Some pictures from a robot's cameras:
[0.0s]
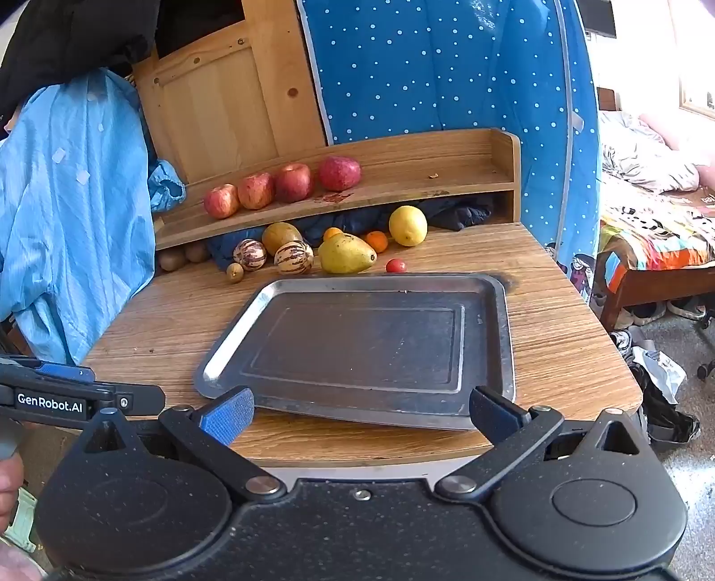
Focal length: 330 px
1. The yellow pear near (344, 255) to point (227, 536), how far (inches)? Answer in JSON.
{"estimate_in": 14.9}
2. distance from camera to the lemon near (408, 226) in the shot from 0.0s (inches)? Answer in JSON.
{"estimate_in": 17.5}
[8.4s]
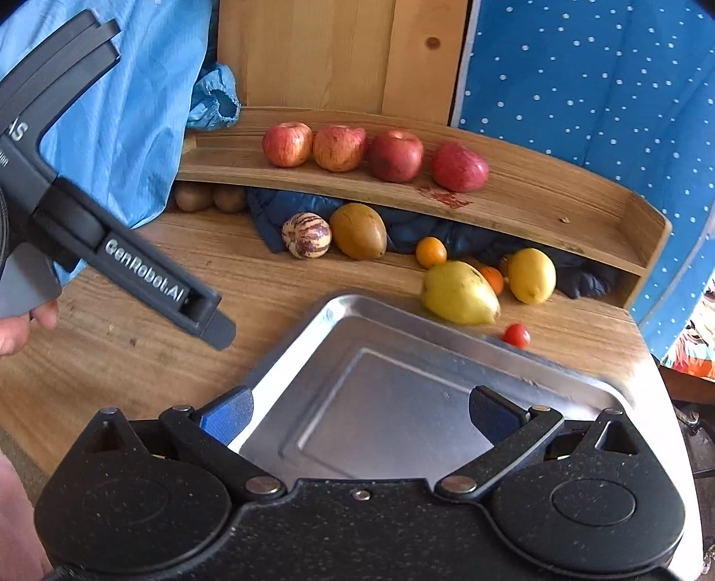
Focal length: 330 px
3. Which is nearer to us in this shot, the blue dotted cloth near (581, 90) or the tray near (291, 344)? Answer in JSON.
{"estimate": "tray"}
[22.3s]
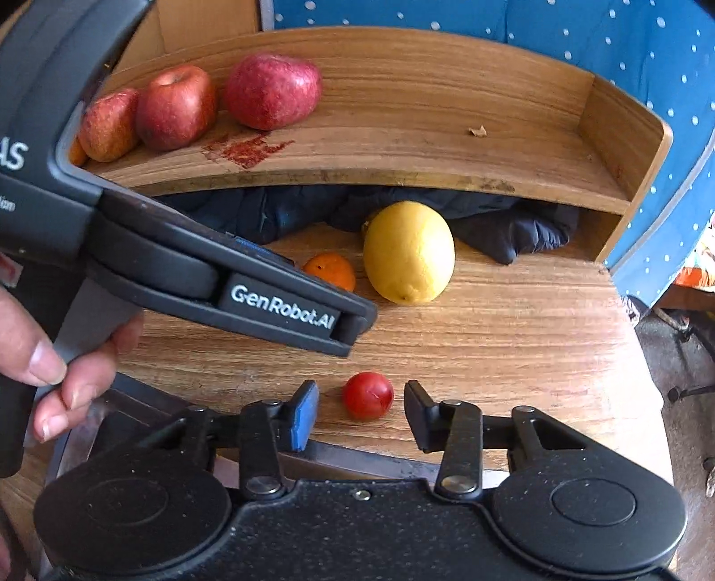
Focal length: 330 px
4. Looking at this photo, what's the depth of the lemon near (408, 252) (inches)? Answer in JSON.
{"estimate_in": 6.9}
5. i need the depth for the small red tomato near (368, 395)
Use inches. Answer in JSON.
{"estimate_in": 6.3}
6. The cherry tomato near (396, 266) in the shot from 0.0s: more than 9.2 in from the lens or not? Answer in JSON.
{"estimate": true}
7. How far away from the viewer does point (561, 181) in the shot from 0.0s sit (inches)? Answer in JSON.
{"estimate_in": 19.2}
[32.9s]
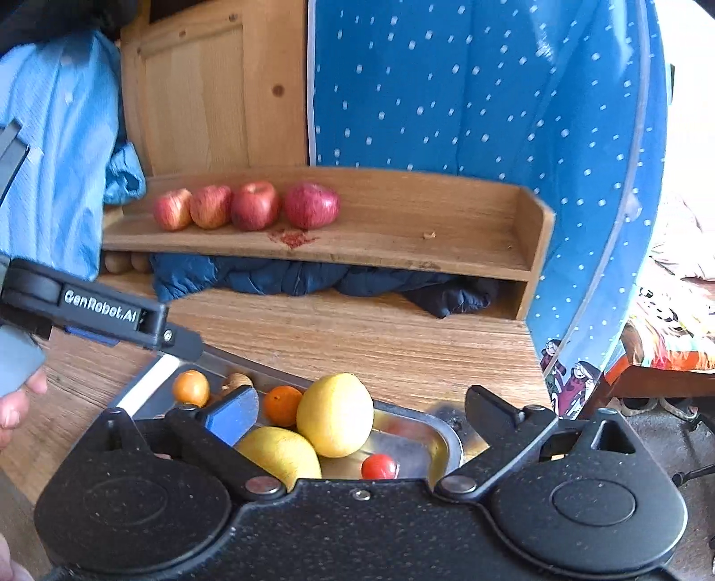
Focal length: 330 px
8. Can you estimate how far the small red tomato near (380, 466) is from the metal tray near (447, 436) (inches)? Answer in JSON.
{"estimate_in": 2.3}
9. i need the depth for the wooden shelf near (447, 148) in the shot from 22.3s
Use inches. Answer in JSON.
{"estimate_in": 7.8}
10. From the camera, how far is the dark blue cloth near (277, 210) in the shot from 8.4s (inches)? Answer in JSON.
{"estimate_in": 14.3}
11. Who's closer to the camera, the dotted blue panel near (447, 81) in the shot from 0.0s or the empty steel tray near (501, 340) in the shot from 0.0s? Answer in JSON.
{"estimate": "empty steel tray"}
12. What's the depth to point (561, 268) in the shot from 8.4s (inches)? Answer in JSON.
{"estimate_in": 14.2}
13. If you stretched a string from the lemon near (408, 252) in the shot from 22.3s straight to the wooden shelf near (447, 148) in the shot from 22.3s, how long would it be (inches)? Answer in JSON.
{"estimate_in": 3.4}
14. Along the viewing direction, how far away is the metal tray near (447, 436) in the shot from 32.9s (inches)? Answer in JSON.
{"estimate_in": 9.4}
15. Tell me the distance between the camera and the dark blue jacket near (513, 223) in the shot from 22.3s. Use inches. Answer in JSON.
{"estimate_in": 8.5}
